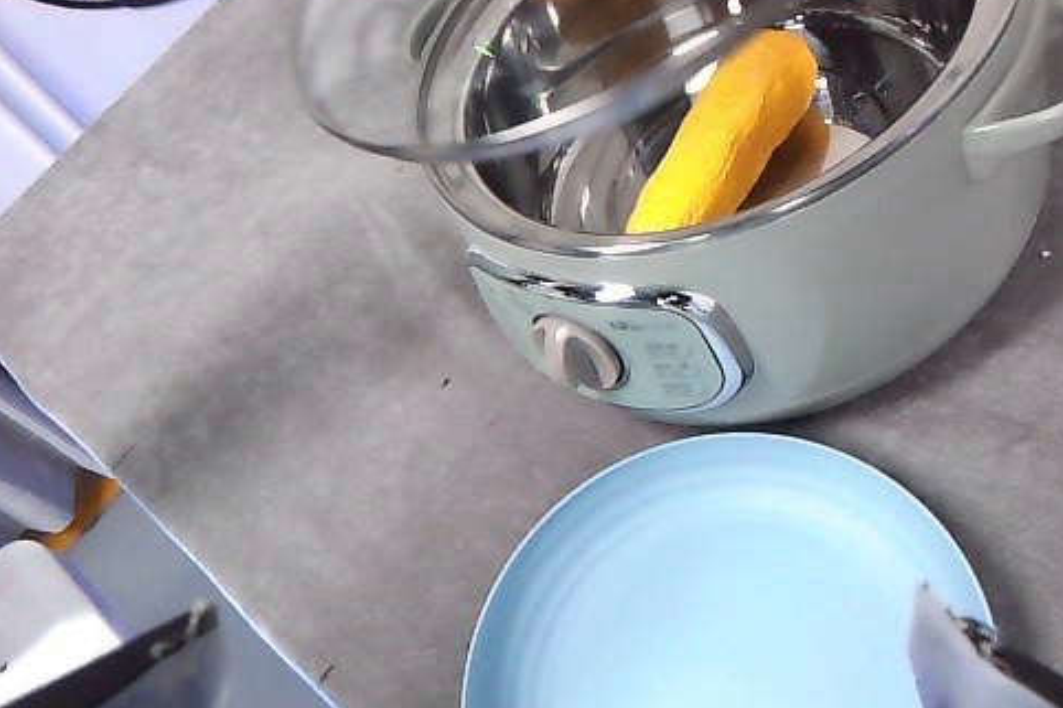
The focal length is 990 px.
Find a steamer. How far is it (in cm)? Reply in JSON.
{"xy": [825, 290], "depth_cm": 35.0}
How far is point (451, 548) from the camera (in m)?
0.467
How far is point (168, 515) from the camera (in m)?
0.547
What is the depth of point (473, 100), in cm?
43.1
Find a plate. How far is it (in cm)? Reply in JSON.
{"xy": [726, 687], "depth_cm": 37.9}
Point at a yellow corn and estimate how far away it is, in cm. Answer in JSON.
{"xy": [726, 135], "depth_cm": 41.9}
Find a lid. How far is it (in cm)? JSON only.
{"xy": [519, 47], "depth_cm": 45.7}
